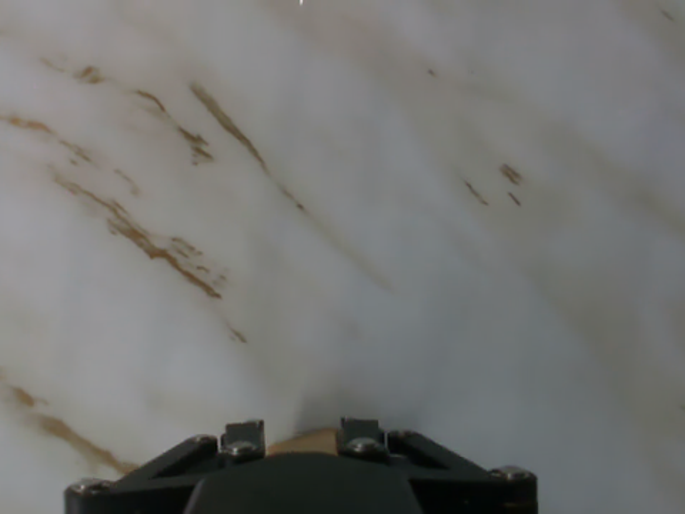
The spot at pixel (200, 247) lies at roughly 272 millimeters from the camera.
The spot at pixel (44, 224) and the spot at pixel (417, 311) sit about 163 millimeters from each other.
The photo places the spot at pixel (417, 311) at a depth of 277 millimeters.
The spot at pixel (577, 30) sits 276 millimeters from the camera.
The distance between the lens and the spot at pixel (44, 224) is 269 millimeters.
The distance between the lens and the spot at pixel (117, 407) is 273 millimeters.
